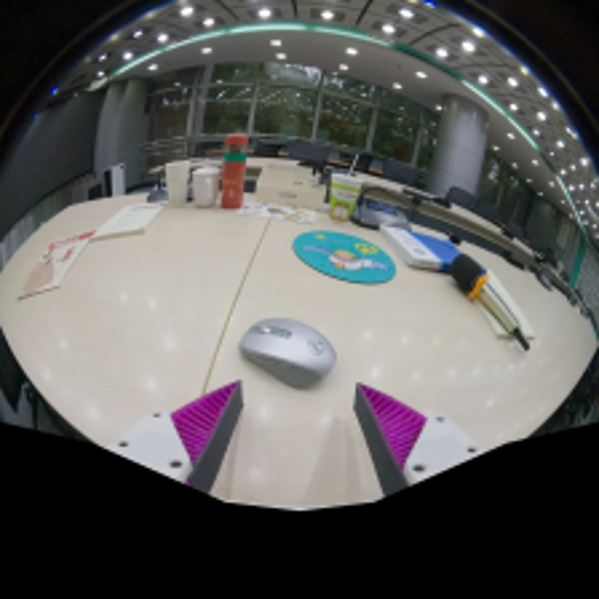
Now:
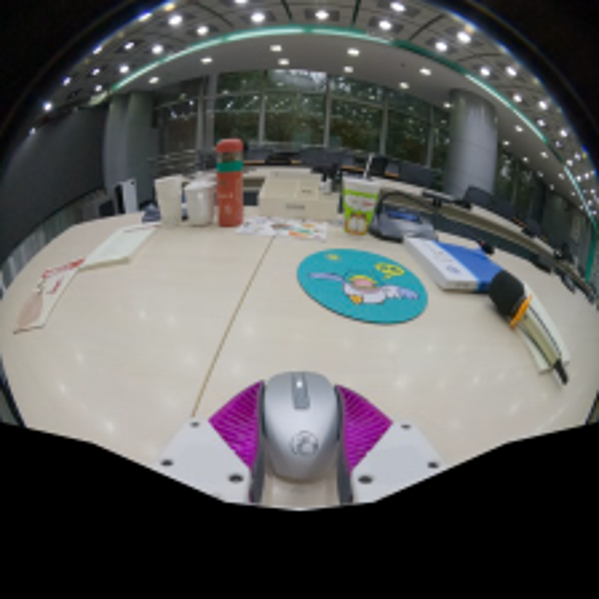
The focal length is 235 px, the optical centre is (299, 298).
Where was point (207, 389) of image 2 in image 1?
[232, 317]
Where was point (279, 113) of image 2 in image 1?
[269, 105]
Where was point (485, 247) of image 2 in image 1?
[453, 238]
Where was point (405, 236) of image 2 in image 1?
[381, 225]
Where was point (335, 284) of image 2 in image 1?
[323, 255]
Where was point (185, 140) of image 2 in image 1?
[175, 127]
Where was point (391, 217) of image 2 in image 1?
[371, 209]
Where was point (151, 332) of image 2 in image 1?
[178, 283]
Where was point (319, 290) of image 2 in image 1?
[310, 258]
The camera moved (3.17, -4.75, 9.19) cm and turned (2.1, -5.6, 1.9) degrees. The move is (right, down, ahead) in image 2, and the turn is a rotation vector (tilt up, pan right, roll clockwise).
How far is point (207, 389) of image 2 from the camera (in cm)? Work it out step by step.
Match in image 1: (232, 317)
Lens distortion: too large to triangulate
Depth ≈ 19.5 cm
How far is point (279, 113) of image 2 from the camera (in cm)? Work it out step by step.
Match in image 1: (269, 105)
Lens distortion: too large to triangulate
Depth ≈ 378.9 cm
